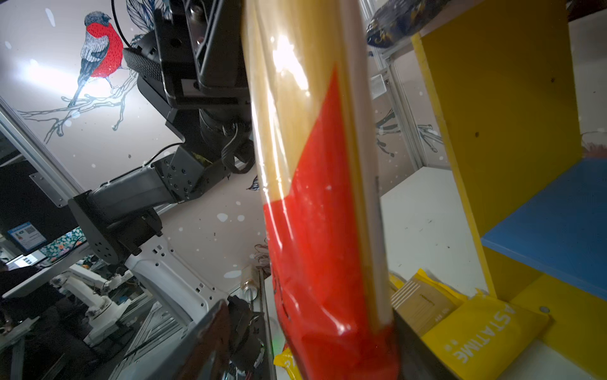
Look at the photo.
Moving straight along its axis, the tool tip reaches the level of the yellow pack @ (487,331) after 110 mm.
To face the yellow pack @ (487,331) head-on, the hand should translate 253 mm right and 205 mm down.
